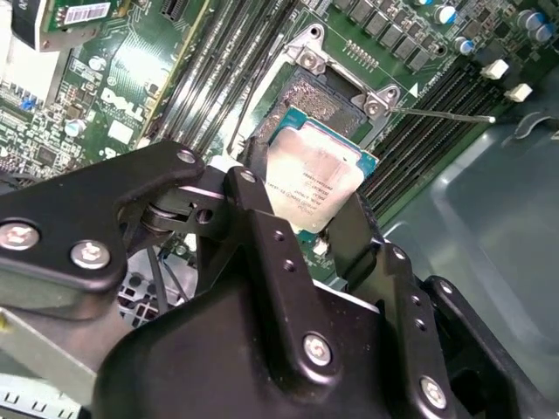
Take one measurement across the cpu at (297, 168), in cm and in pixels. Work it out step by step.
Actual span ~ 4.3 cm
Edges: (267, 148), (346, 200)
Span in the image = sqrt((346 - 267)**2 + (200 - 148)**2) = 95 px
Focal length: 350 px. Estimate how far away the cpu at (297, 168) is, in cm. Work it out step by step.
Depth = focal length * actual span / span in the image = 350 * 4.3 / 95 = 15.8 cm
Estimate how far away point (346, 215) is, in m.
0.15
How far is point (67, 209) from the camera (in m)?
0.07
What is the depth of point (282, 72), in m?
0.20
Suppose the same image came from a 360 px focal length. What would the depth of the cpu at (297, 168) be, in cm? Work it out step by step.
Depth = focal length * actual span / span in the image = 360 * 4.3 / 95 = 16.3 cm
